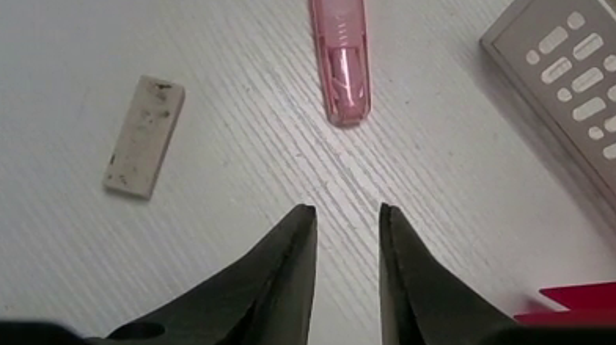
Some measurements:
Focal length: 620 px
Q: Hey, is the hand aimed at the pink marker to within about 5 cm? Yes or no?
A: No.
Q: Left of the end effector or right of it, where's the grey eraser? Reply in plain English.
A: left
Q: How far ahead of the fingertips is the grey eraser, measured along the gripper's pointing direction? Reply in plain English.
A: Approximately 9.9 cm.
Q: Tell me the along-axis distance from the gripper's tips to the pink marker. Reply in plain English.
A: Still 14.4 cm.
